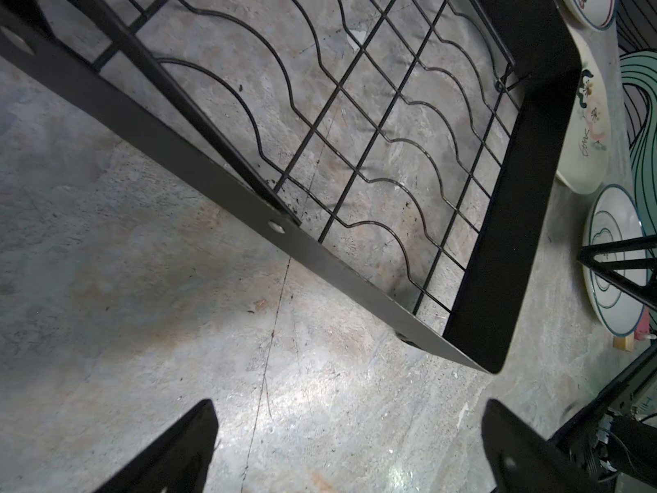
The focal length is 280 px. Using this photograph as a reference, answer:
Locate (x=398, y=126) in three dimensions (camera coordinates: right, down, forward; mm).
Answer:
(57, -90, 220)

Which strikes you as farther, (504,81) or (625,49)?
(625,49)

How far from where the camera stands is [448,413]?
0.781 feet

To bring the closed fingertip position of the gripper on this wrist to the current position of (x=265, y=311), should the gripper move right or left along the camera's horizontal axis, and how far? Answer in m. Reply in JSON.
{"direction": "left", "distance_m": 0.046}

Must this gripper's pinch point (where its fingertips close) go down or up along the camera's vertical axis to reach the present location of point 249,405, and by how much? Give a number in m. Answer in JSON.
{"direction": "down", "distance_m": 0.037}

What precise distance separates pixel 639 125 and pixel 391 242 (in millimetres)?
638

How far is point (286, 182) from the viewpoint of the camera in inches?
7.29

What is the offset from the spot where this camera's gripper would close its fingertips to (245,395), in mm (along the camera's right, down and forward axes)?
(-56, 31, 78)

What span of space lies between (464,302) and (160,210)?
0.695 ft

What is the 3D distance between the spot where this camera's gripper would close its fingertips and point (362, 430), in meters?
0.13

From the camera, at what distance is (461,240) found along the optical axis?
0.818ft

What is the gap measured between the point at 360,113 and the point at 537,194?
149 mm

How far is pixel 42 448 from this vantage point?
134 millimetres

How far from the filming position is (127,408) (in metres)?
0.15

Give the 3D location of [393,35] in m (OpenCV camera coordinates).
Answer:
(0.053, -0.158, 0.222)

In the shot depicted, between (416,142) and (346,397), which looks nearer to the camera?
(346,397)

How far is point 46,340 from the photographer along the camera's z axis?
0.449 ft

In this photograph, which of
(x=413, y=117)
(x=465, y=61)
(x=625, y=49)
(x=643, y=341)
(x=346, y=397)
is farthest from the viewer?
(x=625, y=49)

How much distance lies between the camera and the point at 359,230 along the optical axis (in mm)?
205

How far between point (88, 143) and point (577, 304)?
511 mm

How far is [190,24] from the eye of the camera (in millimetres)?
165

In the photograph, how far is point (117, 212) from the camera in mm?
151

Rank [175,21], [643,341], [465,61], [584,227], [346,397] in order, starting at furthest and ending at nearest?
[643,341]
[584,227]
[465,61]
[346,397]
[175,21]

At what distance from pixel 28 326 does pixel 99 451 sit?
2.55 inches

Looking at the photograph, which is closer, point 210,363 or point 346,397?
point 210,363

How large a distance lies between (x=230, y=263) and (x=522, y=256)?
0.20m

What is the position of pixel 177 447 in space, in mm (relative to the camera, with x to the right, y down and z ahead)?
(-39, 49, 74)
